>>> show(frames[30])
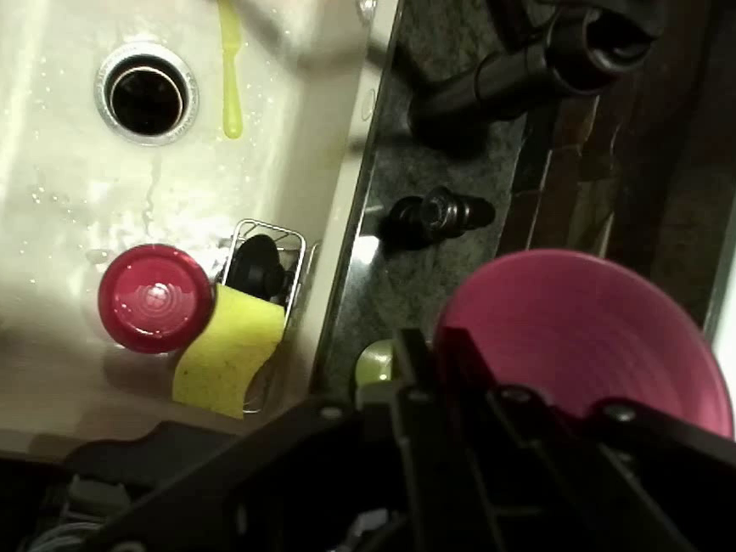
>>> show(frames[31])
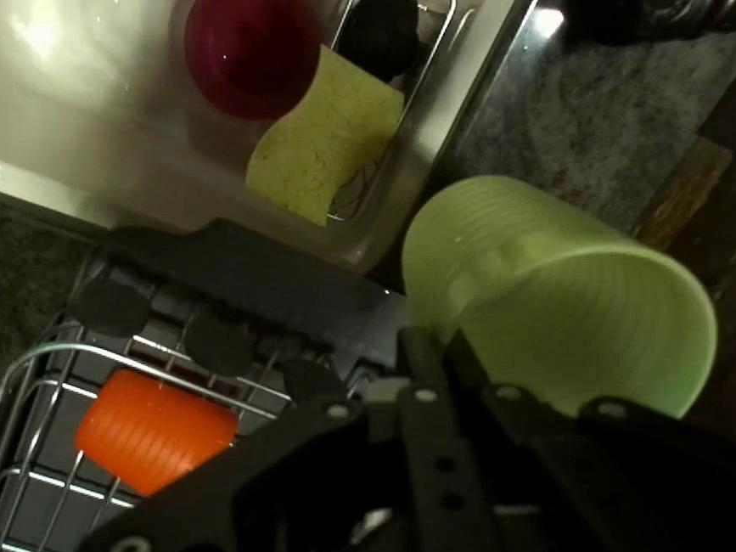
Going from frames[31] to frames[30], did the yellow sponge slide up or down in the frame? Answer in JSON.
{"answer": "down"}
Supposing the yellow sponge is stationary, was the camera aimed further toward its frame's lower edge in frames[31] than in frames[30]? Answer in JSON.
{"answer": "yes"}
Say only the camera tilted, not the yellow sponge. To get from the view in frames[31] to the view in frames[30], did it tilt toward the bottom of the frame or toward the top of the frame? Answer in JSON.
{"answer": "toward the top of the frame"}
